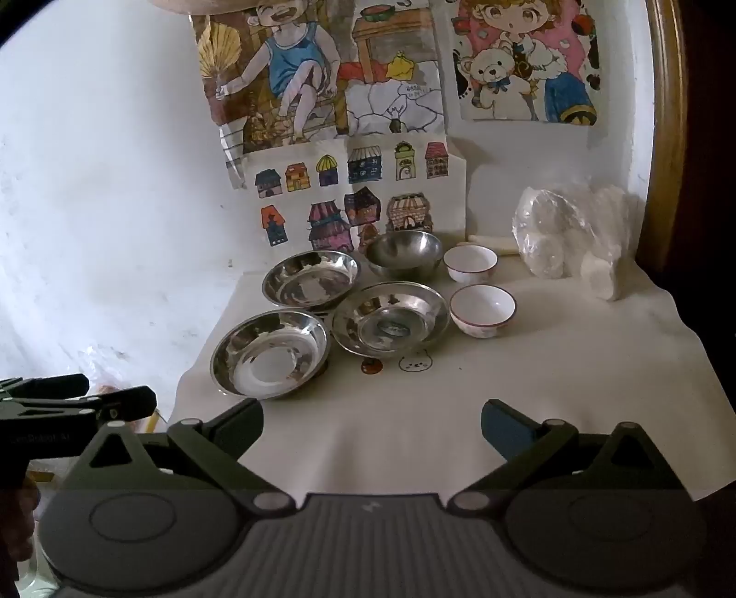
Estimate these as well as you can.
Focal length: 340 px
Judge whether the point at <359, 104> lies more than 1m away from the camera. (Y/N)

N.

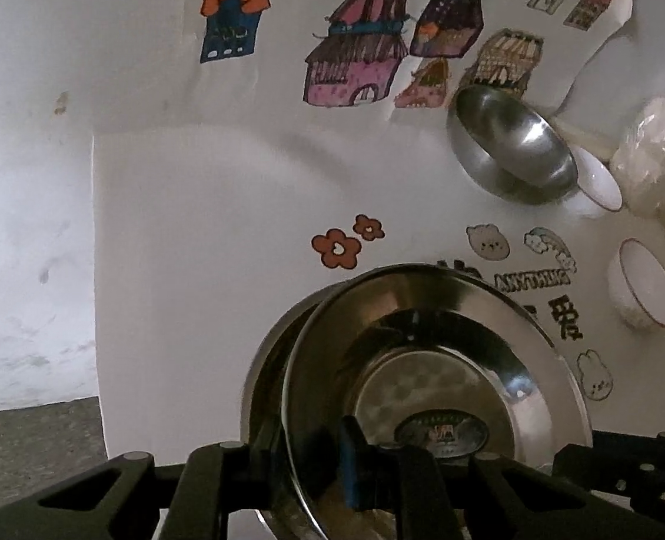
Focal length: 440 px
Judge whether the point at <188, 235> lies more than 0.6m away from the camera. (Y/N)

N.

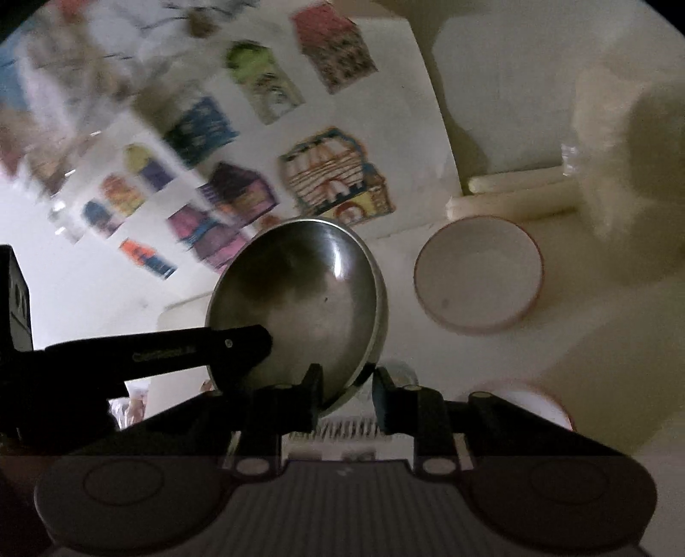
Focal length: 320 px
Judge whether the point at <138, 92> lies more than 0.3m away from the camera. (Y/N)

N.

